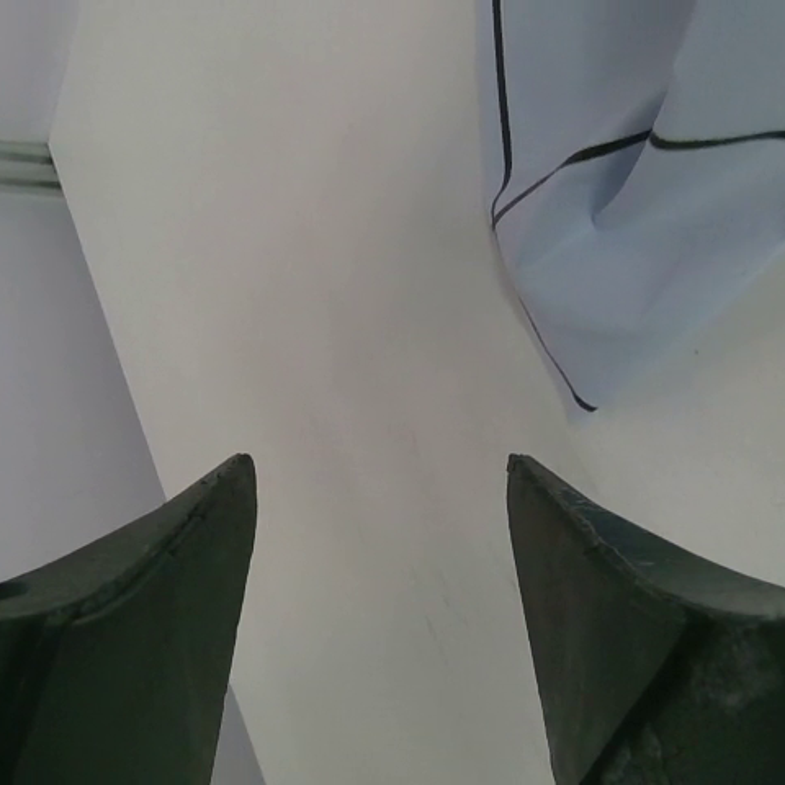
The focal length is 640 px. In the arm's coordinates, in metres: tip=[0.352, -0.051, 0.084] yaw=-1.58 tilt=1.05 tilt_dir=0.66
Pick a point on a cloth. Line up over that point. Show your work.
Cloth: pixel (666, 138)
Going straight down, the gripper lands at: (543, 433)
Offset right in the image ≈ 0.036 m
Offset up in the image ≈ 0.079 m
Image right, in the arm's axes = (cos(yaw), sin(yaw)) = (cos(-1.58), sin(-1.58)) = (-0.009, -1.000)
Image up, in the arm's axes = (-sin(yaw), cos(yaw)) = (1.000, -0.009)
Move = offset right · image right + offset up · image up = 0.036 · (-0.009, -1.000) + 0.079 · (1.000, -0.009) = (0.079, -0.037) m
Goal = tip + move = (0.352, -0.051) + (0.079, -0.037) = (0.431, -0.088) m
Length of the move = √(0.079² + (-0.037)²) = 0.087 m
Lined up already (within 0.02 m)? 0.087 ≥ 0.02, so no
